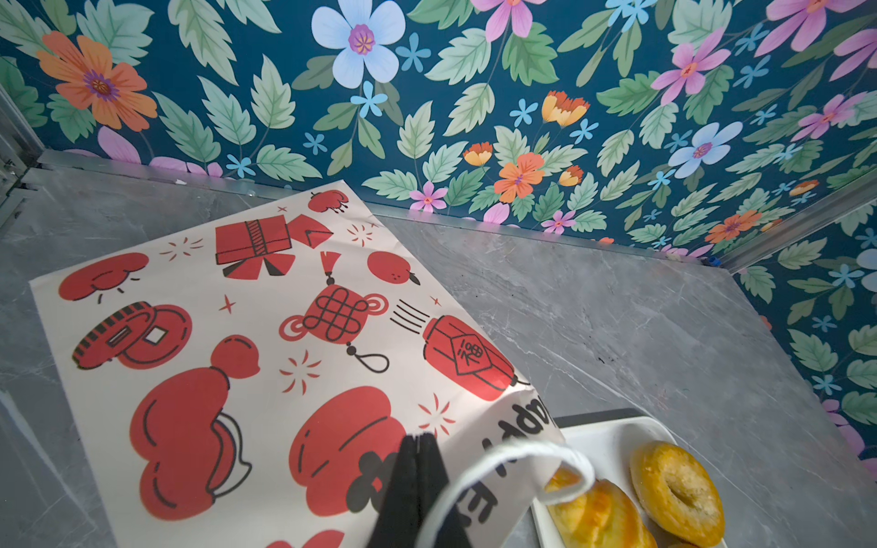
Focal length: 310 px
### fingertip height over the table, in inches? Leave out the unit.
8.3

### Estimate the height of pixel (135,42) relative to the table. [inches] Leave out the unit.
4.8

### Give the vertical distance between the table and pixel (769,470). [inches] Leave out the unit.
0.0

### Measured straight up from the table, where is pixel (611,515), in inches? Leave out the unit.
1.9

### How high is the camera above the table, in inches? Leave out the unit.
12.4

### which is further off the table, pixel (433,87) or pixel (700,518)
pixel (433,87)

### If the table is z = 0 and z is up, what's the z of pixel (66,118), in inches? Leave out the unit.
1.1

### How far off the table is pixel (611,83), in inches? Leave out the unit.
8.3

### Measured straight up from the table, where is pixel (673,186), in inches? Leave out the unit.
4.6

